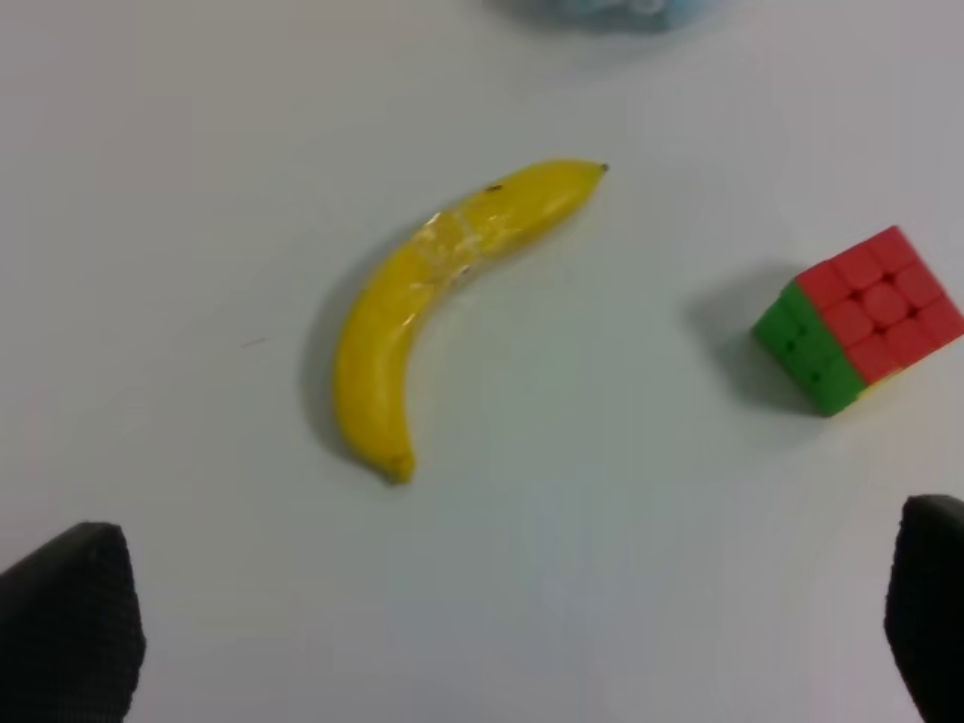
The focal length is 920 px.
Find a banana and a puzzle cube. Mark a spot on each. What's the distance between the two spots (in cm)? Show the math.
Banana: pixel (500, 219), depth ≈ 42.1 cm
Puzzle cube: pixel (868, 312), depth ≈ 38.6 cm
Gap across the image ≈ 15.9 cm
Depth gap = 42.1 − 38.6 = 3.5 cm
Distance = √(gap across the image² + depth gap²) = √(15.9² + 3.5²) = 16.3 cm
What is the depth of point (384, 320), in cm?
40.4
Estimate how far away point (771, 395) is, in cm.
43.6
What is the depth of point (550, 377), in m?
0.431
